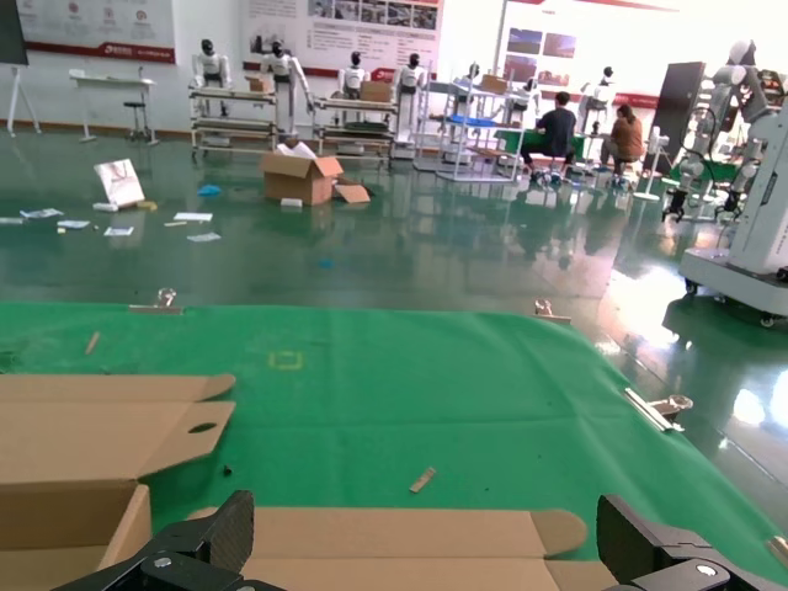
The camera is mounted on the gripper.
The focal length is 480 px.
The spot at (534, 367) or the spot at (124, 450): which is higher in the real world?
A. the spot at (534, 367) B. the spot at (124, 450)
B
